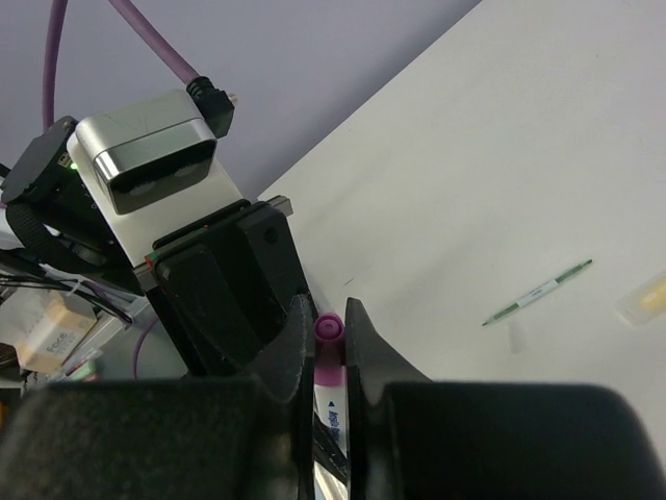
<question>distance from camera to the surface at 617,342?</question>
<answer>40.5 centimetres</answer>
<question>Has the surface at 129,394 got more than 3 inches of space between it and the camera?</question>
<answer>Nope</answer>
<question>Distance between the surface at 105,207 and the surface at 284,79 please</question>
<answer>58.0 centimetres</answer>
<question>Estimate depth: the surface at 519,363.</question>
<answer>43.7 centimetres</answer>
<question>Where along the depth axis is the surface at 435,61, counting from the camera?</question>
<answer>70.8 centimetres</answer>
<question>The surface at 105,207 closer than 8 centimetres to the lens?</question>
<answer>Nope</answer>
